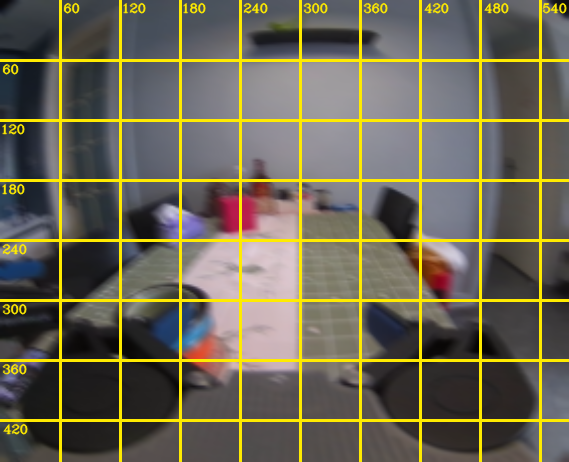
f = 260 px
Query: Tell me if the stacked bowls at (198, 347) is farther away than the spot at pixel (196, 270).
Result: no
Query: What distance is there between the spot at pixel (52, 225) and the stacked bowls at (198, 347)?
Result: 212.8 centimeters
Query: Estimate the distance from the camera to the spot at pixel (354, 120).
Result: 119.1 centimeters
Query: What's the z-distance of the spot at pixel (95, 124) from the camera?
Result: 140.1 centimeters
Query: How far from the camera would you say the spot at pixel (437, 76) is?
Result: 104.9 centimeters
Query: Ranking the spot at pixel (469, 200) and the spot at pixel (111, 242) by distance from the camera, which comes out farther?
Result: the spot at pixel (469, 200)
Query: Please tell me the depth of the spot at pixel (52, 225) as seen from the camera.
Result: 152.5 centimeters
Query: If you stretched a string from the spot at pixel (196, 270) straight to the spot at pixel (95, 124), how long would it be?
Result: 156.1 centimeters
